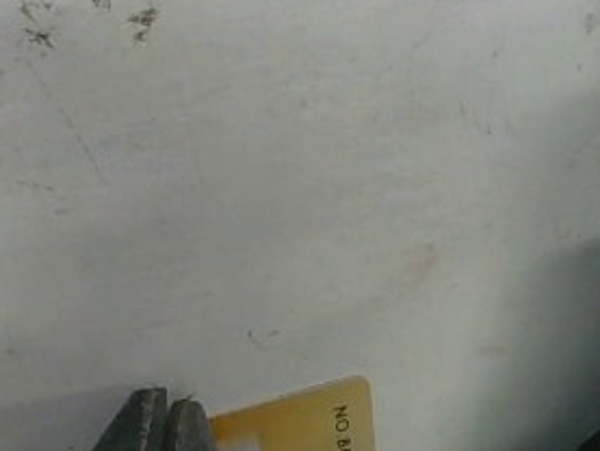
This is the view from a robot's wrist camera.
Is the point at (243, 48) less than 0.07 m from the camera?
No
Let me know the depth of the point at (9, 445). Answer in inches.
Around 5 in.
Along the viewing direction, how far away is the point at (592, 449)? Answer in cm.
Close to 18 cm.
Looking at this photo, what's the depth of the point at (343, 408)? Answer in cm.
Approximately 16 cm.
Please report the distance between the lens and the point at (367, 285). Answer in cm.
It's about 16 cm away.
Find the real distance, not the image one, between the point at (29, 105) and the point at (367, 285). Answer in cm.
~7 cm
